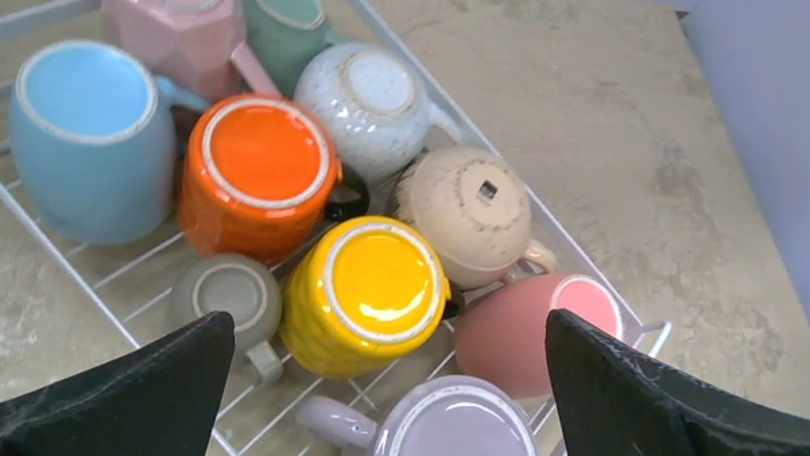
How far to the side of the end effector does the orange mug near (x=263, y=169) lie? (Unit: cm) Just the number. Use signs: + is right.
-7.6

Quick check: fingertips to the yellow mug near (x=364, y=297), along the approach axis, how far? (Unit: cm) Just the number.
8.7

What distance along the pointing axis separates the jaws from the pink mug near (x=170, y=10)? (Unit: cm) Just the number.
18.9

Is the rack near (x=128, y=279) less than 11 cm from the gripper's fingertips? Return a boolean.
False

How far to the side of the end effector does the yellow mug near (x=364, y=297) lie? (Unit: cm) Just the number. Use signs: + is right.
-2.0

